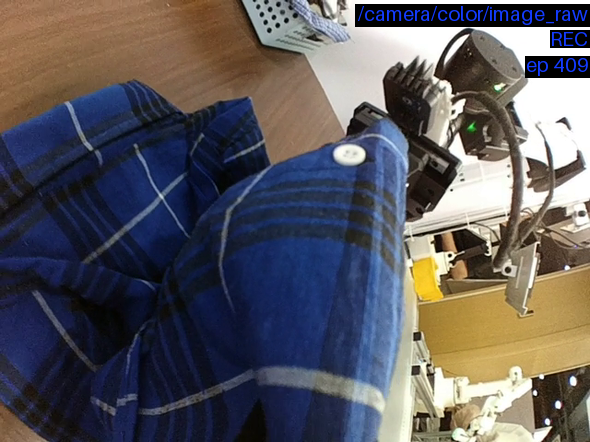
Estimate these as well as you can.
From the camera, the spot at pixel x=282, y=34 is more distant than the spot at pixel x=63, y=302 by 256 mm.
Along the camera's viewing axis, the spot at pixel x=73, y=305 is 141 mm out.
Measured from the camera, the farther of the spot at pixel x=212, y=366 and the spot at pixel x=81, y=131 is the spot at pixel x=81, y=131.
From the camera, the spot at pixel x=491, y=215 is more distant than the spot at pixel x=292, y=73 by 250 mm.
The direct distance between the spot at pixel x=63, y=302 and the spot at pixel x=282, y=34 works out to 429 mm.
